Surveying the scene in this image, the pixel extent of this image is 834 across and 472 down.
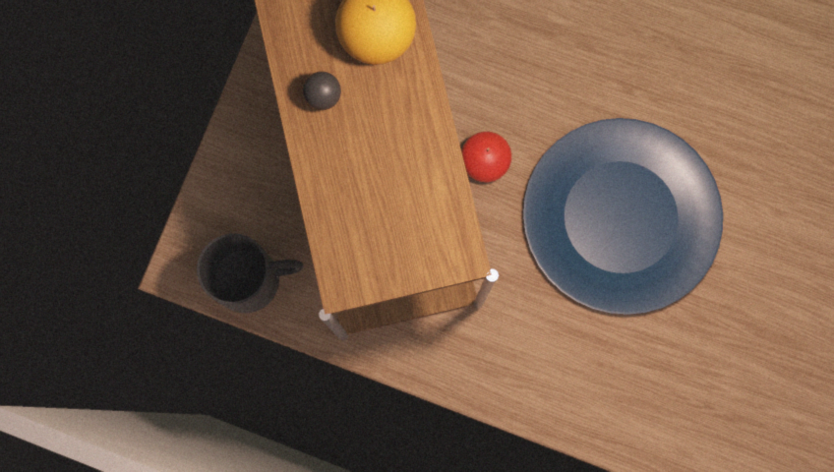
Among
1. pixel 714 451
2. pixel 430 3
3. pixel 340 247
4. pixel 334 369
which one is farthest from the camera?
pixel 334 369

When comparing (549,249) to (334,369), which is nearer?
(549,249)

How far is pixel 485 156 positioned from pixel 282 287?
0.991ft

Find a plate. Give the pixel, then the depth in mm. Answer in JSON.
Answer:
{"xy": [623, 215], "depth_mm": 1397}

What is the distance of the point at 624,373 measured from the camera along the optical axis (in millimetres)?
1368

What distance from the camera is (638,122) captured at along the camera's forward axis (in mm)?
1403

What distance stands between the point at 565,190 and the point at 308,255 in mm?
336

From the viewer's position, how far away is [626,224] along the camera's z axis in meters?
1.395

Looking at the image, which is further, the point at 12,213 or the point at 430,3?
the point at 12,213

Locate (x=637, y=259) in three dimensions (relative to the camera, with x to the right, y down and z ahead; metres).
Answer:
(0.278, 0.029, 1.388)

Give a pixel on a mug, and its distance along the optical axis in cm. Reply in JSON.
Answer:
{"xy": [241, 272], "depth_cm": 138.6}

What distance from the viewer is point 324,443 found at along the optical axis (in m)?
2.183

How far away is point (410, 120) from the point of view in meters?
1.144

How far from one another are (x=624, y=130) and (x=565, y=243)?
0.164 meters

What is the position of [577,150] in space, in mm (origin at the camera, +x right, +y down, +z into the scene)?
(205, -108, 1403)

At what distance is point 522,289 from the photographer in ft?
4.546

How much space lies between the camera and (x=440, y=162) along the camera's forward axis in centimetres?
113.7

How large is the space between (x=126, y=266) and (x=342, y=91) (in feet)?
4.026

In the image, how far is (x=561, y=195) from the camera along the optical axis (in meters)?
1.399
